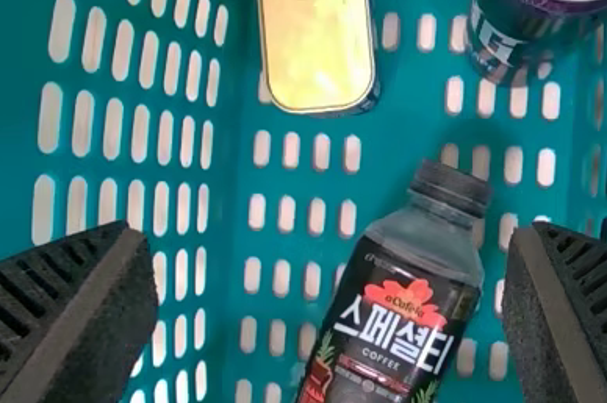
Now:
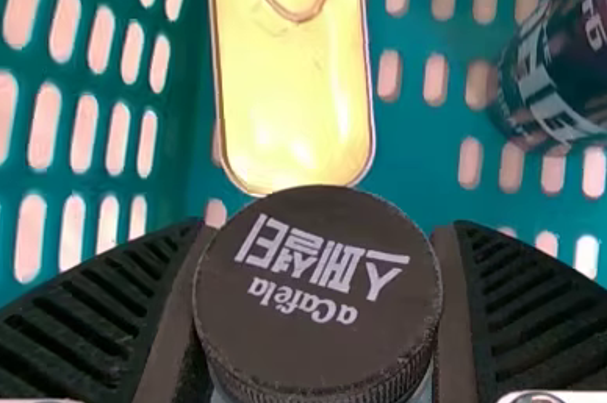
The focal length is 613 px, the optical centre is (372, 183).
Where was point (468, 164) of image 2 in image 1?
[453, 96]
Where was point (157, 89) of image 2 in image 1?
[219, 43]
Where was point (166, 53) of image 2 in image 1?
[225, 17]
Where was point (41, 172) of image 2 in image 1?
[146, 89]
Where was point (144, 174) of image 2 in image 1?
[212, 103]
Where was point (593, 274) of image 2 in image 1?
[552, 179]
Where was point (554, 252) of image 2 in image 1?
[521, 162]
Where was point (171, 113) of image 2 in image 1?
[229, 63]
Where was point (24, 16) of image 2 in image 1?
out of view
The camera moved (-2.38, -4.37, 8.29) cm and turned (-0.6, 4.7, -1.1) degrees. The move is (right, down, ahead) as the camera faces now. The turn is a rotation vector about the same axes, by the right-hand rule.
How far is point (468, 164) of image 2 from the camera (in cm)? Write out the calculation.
Match in image 1: (453, 96)
Lens distortion: small
Corrected for the turn = (453, 96) rotated by (0.6, -4.7, 1.1) degrees = (404, 91)
Disparity in y = 91 - 164 = -73 px
Pixels from centre = 91 - 183 = -92 px
Depth = (focal length * move down - pixels from centre * move ahead) / disparity = (613 * (-4.37) - (-92) * 8.29) / (-73) = (-2678.81 - (-762.68)) / (-73) = -1916.13 / (-73) = 26.2 cm
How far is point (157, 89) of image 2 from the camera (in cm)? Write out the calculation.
Match in image 1: (219, 43)
Lens distortion: small
Corrected for the turn = (219, 43) rotated by (0.6, -4.7, 1.1) degrees = (167, 29)
Disparity in y = 29 - 89 = -60 px
Pixels from centre = 29 - 183 = -154 px
Depth = (focal length * move down - pixels from centre * move ahead) / disparity = (613 * (-4.37) - (-154) * 8.29) / (-60) = (-2678.81 - (-1276.66)) / (-60) = -1402.15 / (-60) = 23.4 cm
